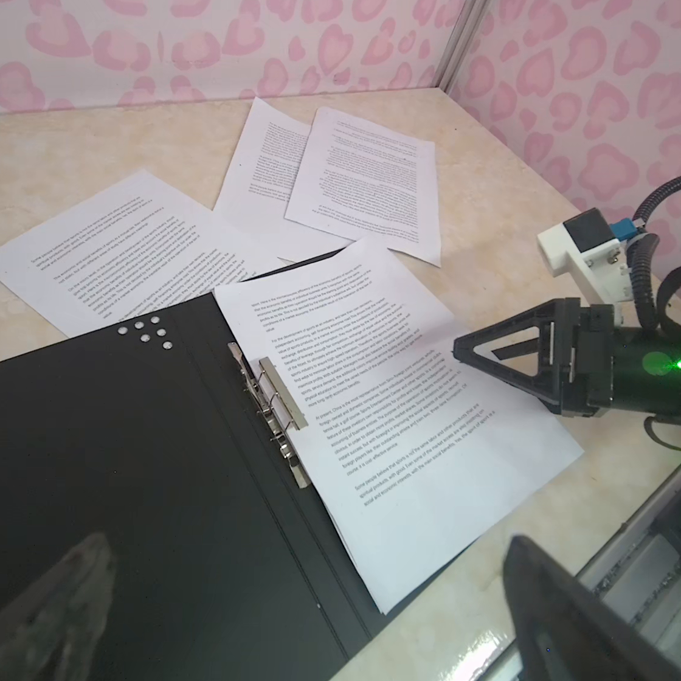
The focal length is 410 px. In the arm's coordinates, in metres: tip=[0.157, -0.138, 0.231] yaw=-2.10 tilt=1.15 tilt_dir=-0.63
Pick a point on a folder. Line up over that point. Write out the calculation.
Folder: at (126, 512)
Spot straight below the gripper: (225, 636)
Gap right in the picture ≈ -0.077 m
Gap up in the picture ≈ 0.067 m
Picture right, in the arm's axes = (cos(yaw), sin(yaw)) = (cos(-2.10), sin(-2.10)) = (-0.505, -0.863)
Picture up, in the arm's axes = (-sin(yaw), cos(yaw)) = (0.863, -0.505)
Move = gap right × picture right + gap up × picture up = -0.077 × (-0.505, -0.863) + 0.067 × (0.863, -0.505) = (0.097, 0.033) m
Goal = tip + move = (0.157, -0.138) + (0.097, 0.033) = (0.254, -0.105) m
Distance to move = √(0.097² + 0.033²) = 0.102 m
Lined up before the move (within 0.02 m)? 0.102 ≥ 0.02, so no
